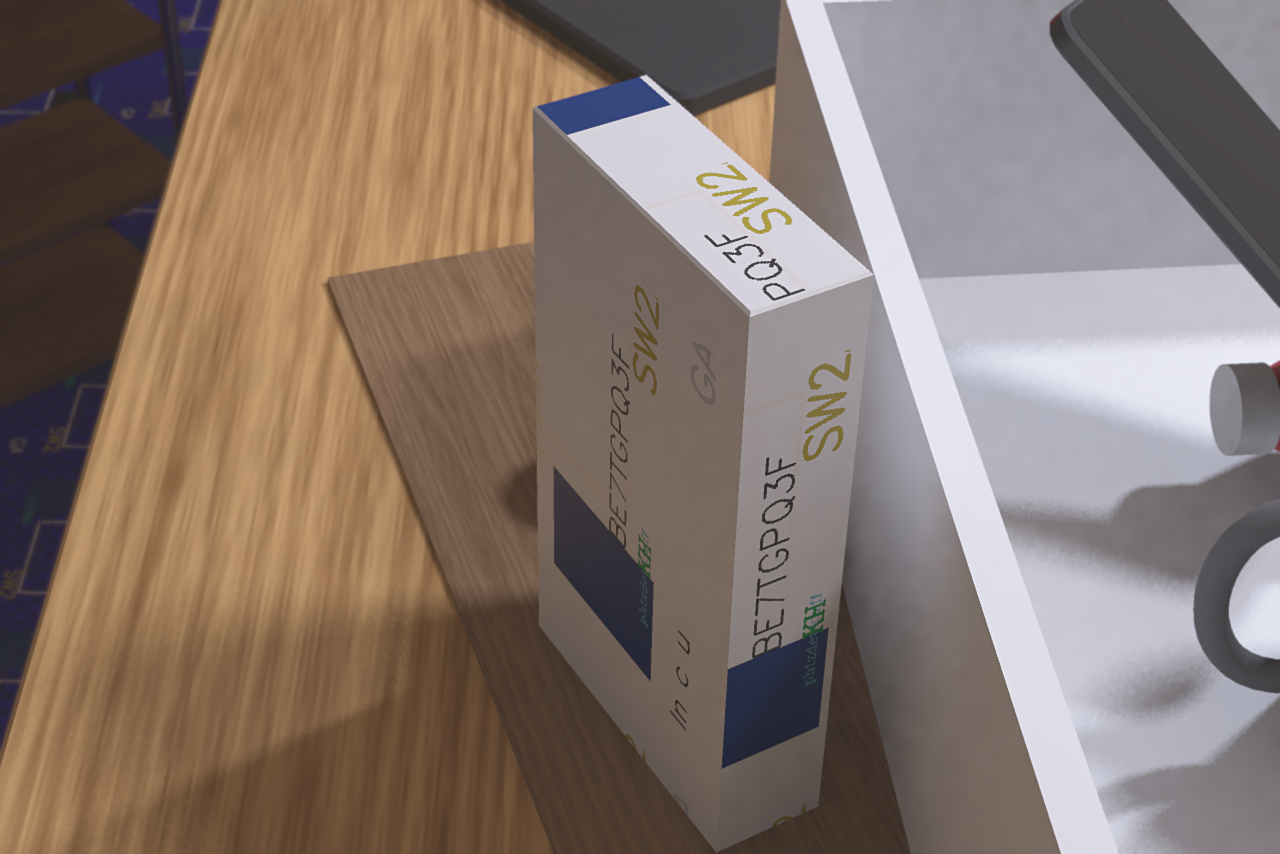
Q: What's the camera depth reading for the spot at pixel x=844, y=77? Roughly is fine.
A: 72 centimeters.
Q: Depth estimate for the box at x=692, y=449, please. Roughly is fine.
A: 55 centimeters.
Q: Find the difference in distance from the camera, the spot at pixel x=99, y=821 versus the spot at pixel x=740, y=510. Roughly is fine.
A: 9 centimeters.
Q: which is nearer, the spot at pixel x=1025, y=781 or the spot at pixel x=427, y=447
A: The spot at pixel x=1025, y=781.
